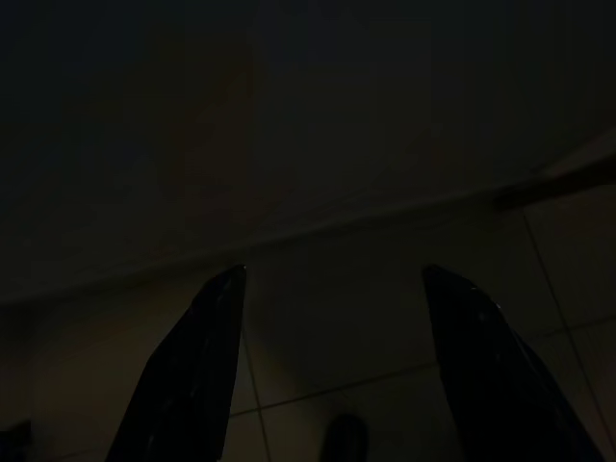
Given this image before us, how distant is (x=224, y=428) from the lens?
86 mm

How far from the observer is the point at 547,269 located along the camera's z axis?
28.32 inches

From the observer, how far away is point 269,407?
2.144ft

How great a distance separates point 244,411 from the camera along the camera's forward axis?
65.2 cm

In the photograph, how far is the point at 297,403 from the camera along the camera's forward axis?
656 millimetres

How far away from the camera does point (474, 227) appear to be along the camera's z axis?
75.6 cm

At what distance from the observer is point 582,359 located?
26.59 inches

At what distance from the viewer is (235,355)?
3.77 inches
